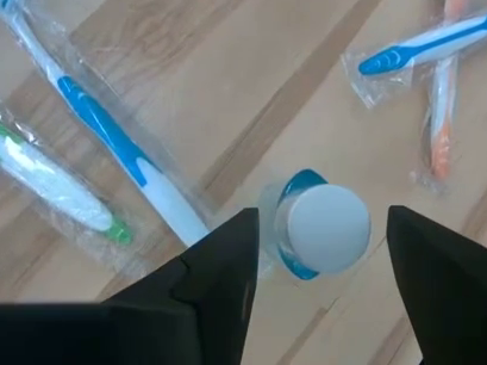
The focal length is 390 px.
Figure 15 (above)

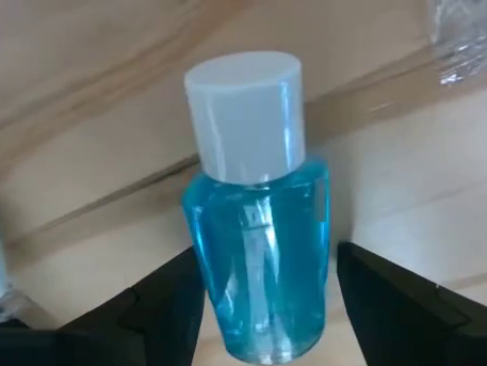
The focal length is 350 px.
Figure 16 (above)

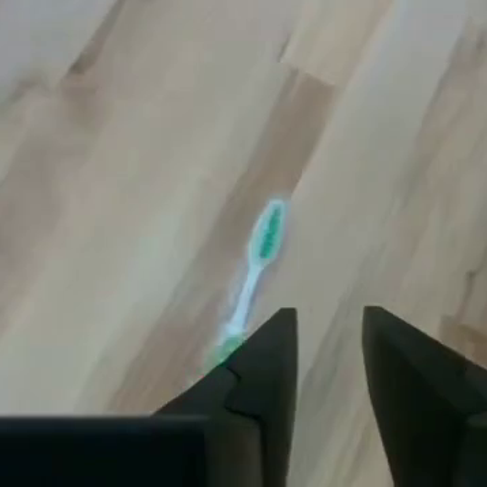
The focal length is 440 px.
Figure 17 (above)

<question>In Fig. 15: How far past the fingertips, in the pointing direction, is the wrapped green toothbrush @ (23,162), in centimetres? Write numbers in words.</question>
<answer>Five centimetres</answer>
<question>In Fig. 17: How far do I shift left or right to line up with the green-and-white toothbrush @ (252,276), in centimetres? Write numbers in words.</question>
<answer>Left by three centimetres</answer>
